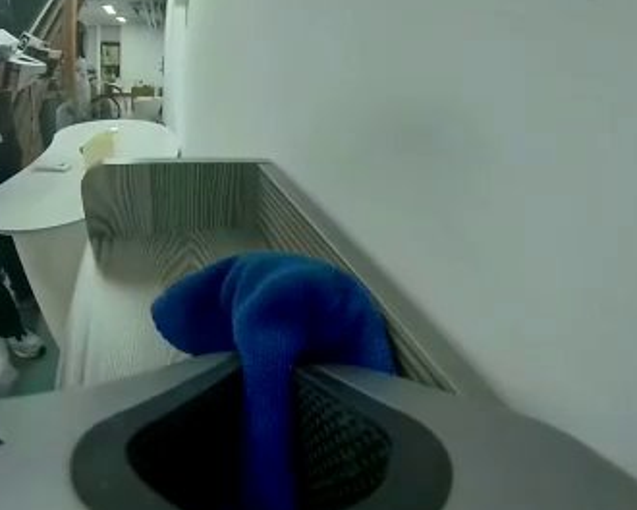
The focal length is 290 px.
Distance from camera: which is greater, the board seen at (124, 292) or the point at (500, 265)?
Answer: the board seen at (124, 292)
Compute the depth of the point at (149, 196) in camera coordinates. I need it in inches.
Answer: ~6.9 in
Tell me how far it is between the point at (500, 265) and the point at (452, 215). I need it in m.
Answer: ~0.022 m
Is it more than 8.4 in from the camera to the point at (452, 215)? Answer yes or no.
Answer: no
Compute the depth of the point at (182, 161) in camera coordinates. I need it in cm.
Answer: ~17.4 cm
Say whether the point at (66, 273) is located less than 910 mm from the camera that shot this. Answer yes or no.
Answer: yes
